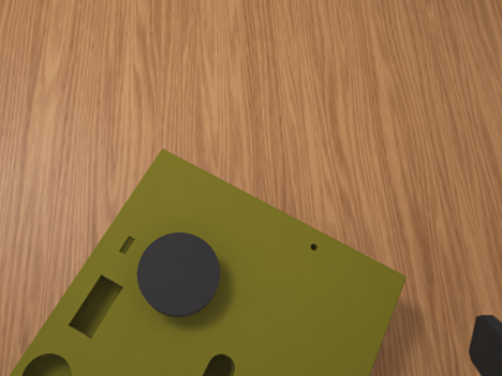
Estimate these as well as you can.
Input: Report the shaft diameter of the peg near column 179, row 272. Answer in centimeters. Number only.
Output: 4.6
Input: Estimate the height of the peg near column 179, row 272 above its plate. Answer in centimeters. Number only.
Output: 1.4
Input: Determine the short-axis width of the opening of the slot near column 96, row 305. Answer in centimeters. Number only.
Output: 1.5
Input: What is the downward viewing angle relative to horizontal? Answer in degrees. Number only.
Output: 67
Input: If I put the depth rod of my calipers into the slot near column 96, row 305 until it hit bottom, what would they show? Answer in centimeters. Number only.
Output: 1.4
